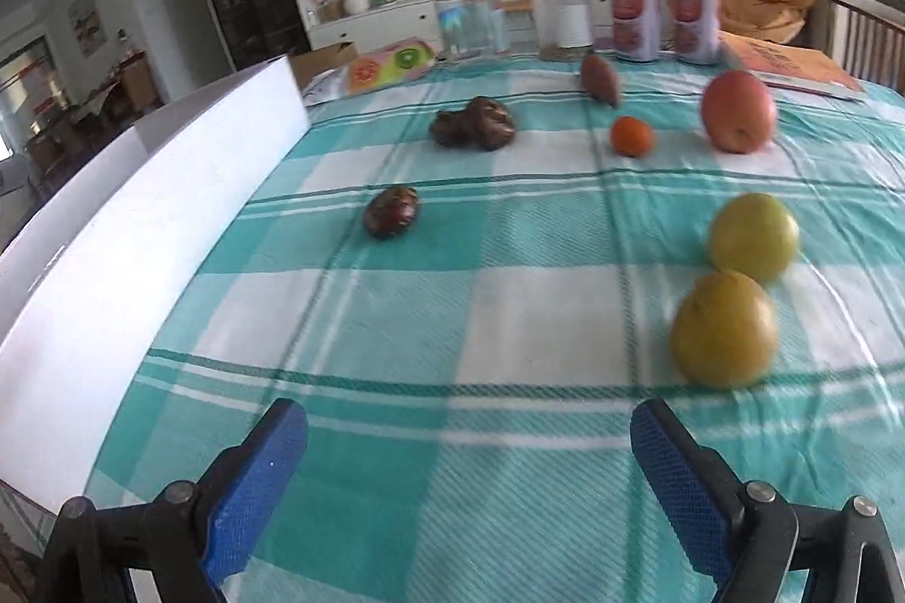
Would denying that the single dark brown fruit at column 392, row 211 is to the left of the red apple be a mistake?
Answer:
yes
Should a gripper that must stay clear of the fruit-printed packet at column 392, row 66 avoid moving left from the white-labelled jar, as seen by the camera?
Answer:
yes
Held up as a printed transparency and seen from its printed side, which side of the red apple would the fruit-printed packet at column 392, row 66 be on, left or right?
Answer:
left
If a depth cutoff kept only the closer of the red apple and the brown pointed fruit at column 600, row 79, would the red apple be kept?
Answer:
yes
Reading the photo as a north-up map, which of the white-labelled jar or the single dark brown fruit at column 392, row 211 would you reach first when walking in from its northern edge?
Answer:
the white-labelled jar
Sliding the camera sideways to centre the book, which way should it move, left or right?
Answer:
right
